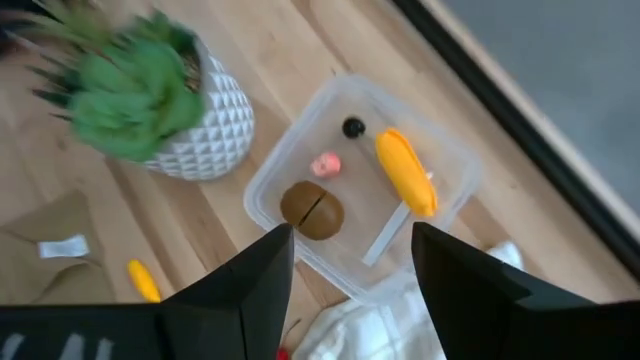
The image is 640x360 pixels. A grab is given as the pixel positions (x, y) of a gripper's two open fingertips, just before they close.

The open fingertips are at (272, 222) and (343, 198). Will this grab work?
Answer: No

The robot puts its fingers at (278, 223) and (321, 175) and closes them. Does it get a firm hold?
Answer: No

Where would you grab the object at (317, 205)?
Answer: [[306, 244], [331, 183]]

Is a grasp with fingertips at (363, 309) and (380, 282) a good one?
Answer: No

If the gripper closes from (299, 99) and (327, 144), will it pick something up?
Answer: Yes

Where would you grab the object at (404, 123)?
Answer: [[289, 117], [313, 158]]

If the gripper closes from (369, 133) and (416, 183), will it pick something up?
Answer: No

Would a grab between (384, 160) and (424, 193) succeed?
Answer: No

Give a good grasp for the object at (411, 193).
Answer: [[382, 189], [426, 163]]

